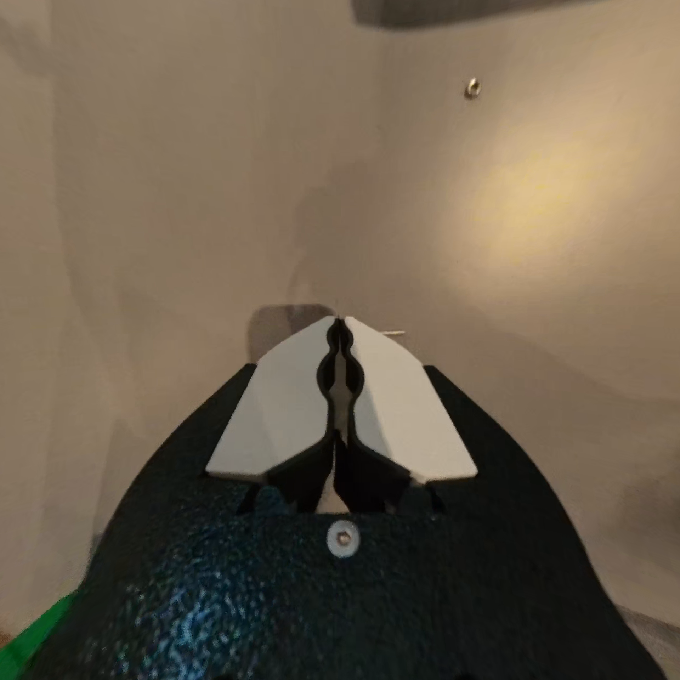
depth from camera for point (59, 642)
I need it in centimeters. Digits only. 4.2
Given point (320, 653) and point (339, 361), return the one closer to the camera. point (320, 653)
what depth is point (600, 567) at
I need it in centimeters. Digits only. 14.9
